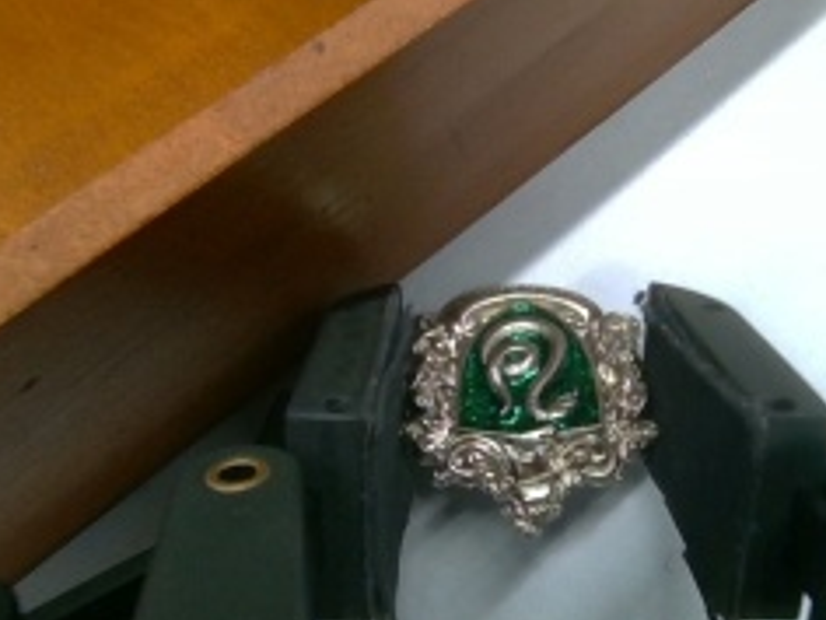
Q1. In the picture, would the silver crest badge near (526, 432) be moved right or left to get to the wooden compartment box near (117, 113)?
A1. Left

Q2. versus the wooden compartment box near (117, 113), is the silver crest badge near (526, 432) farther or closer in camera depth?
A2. Closer

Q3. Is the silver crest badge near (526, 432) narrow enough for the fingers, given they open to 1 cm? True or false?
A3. False

